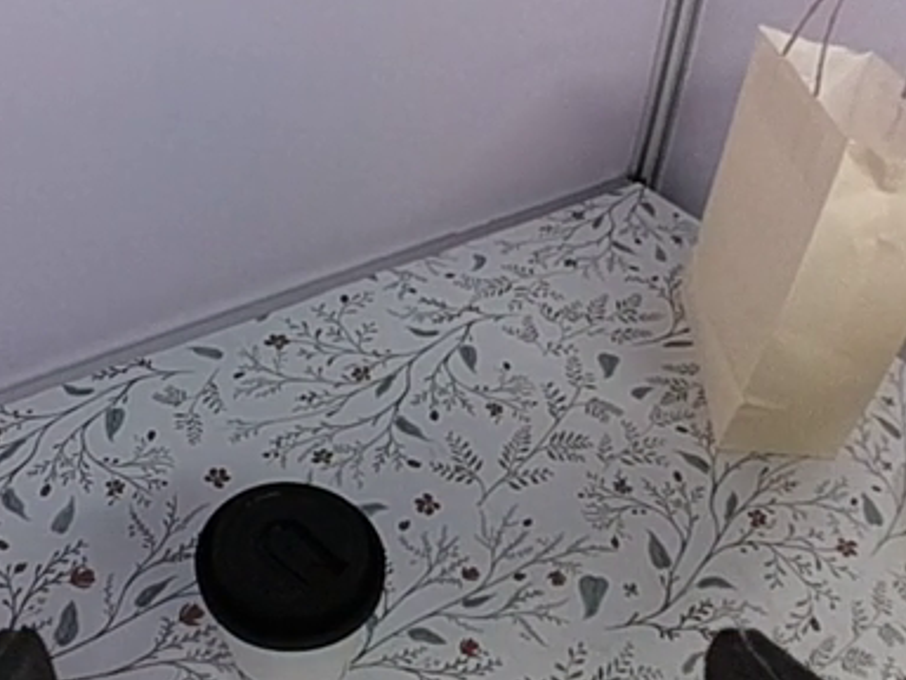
Measure the width of the black lid at (x=291, y=565) from the image. [cm] Round it. Digits only.
8
Depth to the black lid at (x=291, y=565), please. [cm] Round it. Digits only.
34
